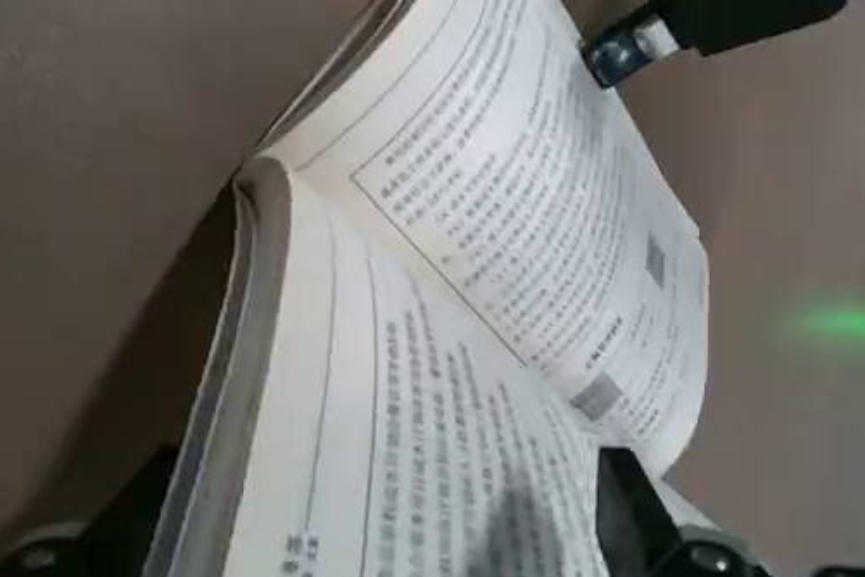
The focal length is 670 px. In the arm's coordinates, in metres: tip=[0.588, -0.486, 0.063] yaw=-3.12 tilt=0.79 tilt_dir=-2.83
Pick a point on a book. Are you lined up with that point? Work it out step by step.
Book: pixel (465, 306)
Going straight down, the gripper lands at: (404, 456)
Offset right in the image ≈ 0.059 m
Offset up in the image ≈ 0.034 m
Image right, in the arm's axes = (cos(yaw), sin(yaw)) = (cos(-3.12), sin(-3.12)) = (-1.000, -0.022)
Image up, in the arm's axes = (-sin(yaw), cos(yaw)) = (0.022, -1.000)
Move = offset right × image right + offset up × image up = 0.059 × (-1.000, -0.022) + 0.034 × (0.022, -1.000) = (-0.058, -0.035) m
Target = tip + move = (0.588, -0.486) + (-0.058, -0.035) = (0.530, -0.521) m
Distance to move = √((-0.058)² + (-0.035)²) = 0.068 m
Lined up (within 0.02 m)? 0.068 ≥ 0.02, so no
